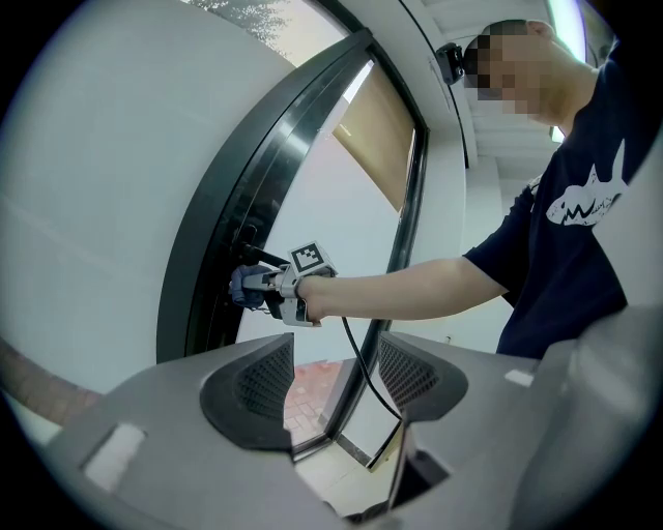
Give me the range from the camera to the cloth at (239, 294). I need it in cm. Estimated at 30.5 cm.
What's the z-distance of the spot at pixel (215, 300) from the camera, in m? It's 0.293 m away.
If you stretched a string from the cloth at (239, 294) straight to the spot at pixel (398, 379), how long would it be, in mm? approx 334 mm
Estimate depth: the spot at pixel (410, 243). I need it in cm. Approximately 94.0 cm.
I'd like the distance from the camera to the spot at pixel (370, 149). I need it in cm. I'd say 60.9 cm.
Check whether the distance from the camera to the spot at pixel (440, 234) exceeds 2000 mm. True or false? False
